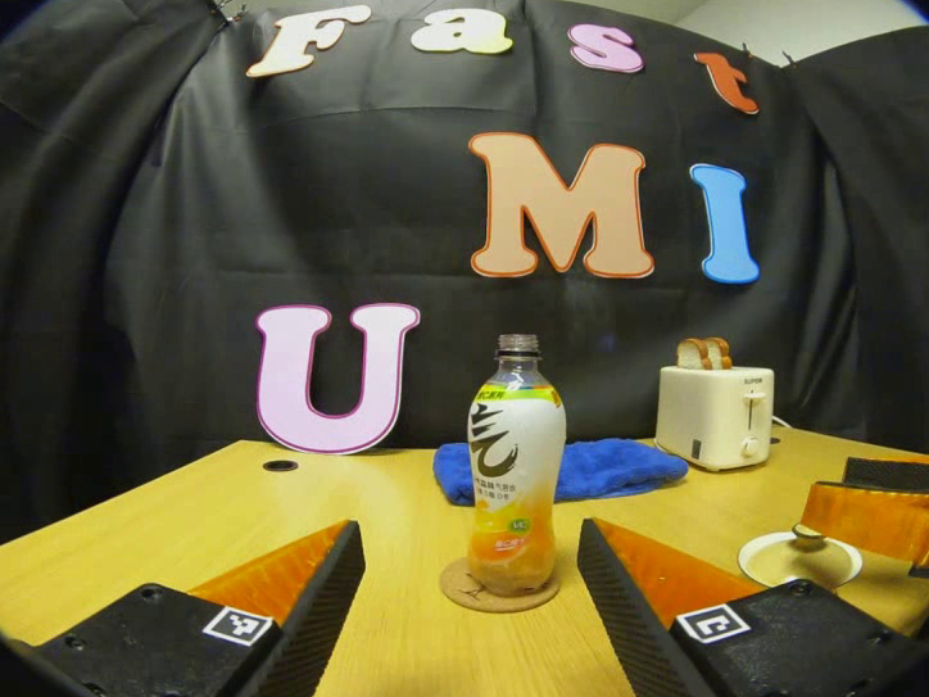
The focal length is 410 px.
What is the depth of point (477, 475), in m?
0.24
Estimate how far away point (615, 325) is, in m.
0.69
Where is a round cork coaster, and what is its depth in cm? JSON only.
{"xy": [457, 583], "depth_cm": 25.8}
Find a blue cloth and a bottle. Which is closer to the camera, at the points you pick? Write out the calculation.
Blue cloth: pixel (611, 467), depth ≈ 47.1 cm
Bottle: pixel (515, 420), depth ≈ 23.0 cm
Comparison: 23.0 < 47.1
Closer to the camera: bottle
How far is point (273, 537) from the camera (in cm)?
31.7
